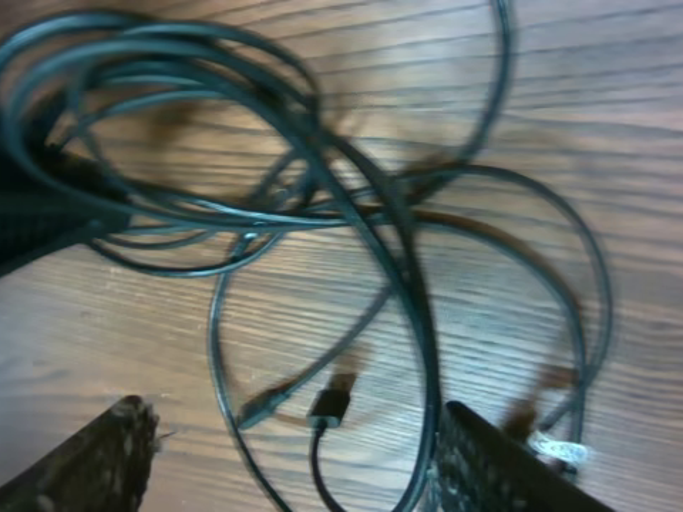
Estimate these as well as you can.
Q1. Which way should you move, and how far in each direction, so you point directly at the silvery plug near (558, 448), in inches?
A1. 4.2 in right, then 3.2 in down.

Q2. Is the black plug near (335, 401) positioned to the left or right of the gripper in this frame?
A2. Right.

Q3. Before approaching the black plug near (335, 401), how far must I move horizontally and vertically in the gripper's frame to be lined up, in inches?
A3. 0.6 in right, then 3.4 in down.

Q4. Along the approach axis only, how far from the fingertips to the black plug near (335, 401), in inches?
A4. 4.0 in.

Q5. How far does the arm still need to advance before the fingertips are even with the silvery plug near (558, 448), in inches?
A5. 2.7 in.

